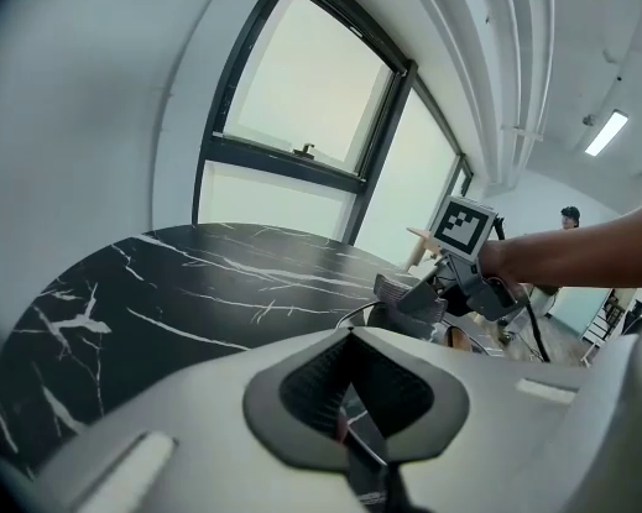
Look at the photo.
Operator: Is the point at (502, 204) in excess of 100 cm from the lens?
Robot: Yes.
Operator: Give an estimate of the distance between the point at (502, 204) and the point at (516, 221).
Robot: 42.9 cm.
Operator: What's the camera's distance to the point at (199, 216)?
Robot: 71.2 cm.
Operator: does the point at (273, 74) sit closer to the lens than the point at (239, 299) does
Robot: No.
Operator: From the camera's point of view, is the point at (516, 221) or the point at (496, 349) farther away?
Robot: The point at (516, 221).
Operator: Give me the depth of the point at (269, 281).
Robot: 32.4 cm.
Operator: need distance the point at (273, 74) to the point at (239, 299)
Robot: 85.8 cm.
